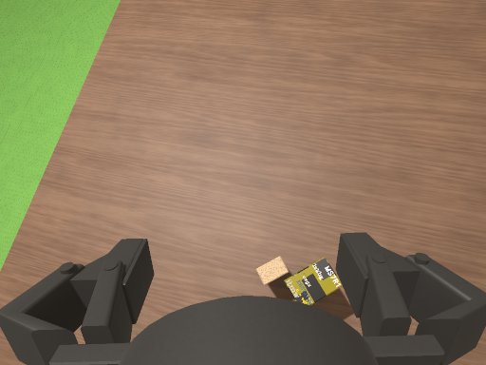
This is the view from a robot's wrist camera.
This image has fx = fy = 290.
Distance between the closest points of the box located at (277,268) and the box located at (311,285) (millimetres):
4
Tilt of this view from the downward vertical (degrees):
20
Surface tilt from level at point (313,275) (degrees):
0
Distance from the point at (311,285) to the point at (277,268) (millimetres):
35
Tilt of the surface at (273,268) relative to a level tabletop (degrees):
0
